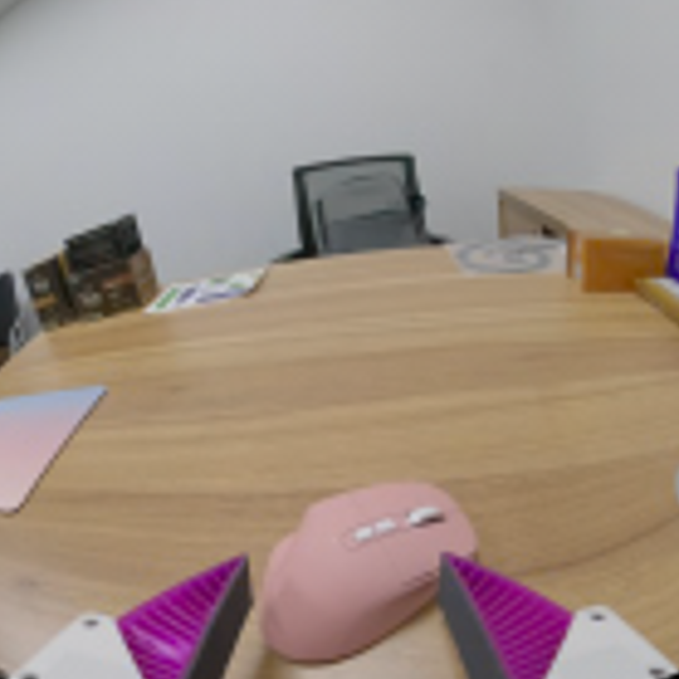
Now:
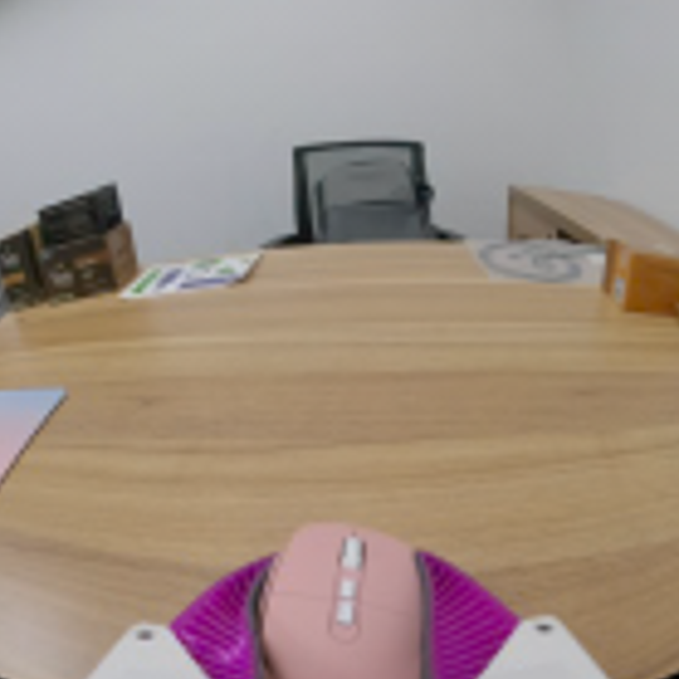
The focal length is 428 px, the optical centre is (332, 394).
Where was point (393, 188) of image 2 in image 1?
[387, 200]
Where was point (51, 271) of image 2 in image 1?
[80, 293]
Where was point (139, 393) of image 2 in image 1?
[169, 383]
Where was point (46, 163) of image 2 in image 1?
[57, 194]
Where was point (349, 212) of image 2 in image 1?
[348, 226]
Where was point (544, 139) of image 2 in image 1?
[531, 140]
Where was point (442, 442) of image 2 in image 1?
[406, 398]
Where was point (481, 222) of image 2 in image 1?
[473, 225]
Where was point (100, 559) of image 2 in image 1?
[143, 497]
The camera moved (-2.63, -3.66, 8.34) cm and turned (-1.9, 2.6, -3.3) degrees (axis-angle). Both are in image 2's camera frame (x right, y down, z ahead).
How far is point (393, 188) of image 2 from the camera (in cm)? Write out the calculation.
Match in image 1: (387, 200)
Lens distortion: too large to triangulate
Depth ≈ 114.7 cm
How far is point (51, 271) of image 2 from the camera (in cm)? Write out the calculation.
Match in image 1: (80, 293)
Lens distortion: too large to triangulate
Depth ≈ 56.9 cm
